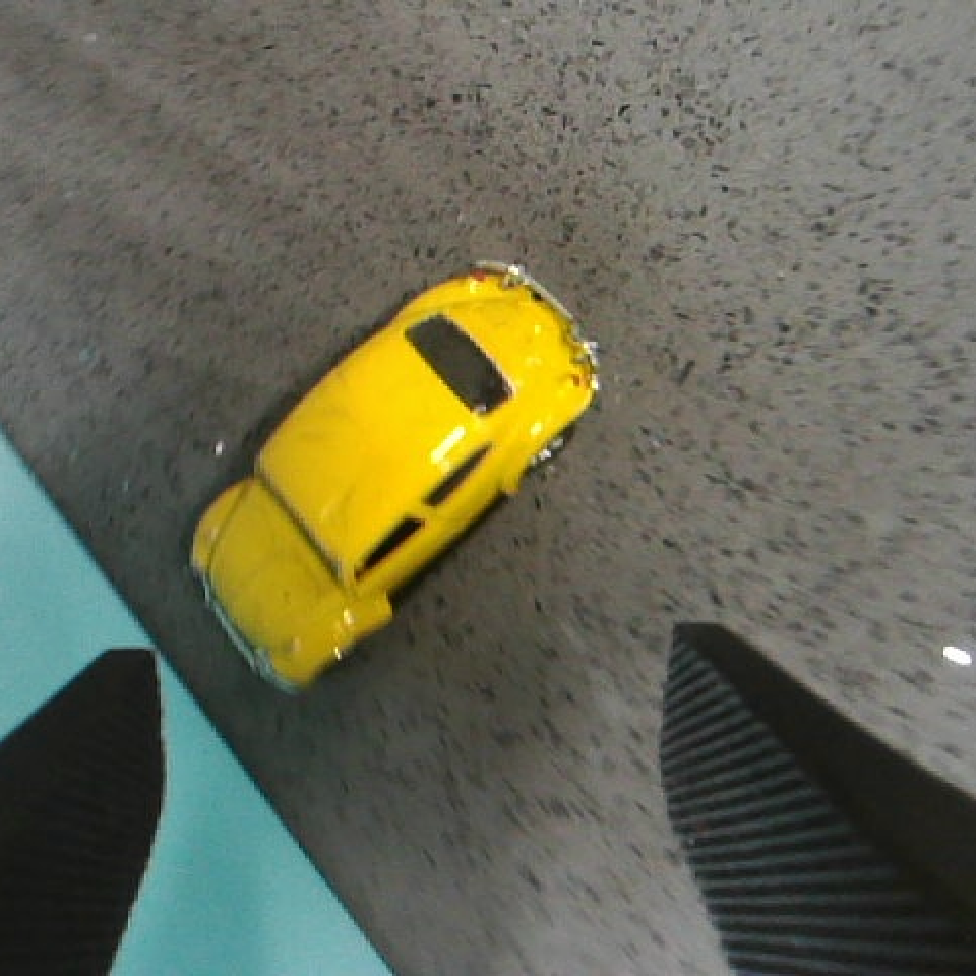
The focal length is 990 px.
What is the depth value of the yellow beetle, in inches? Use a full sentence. Seen from the camera, the yellow beetle lies at a depth of 8.2 inches.
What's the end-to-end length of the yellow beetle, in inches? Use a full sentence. Along its longest axis, the yellow beetle measures 4.3 inches.
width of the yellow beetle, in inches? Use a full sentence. The yellow beetle is approximately 1.8 inches in width.
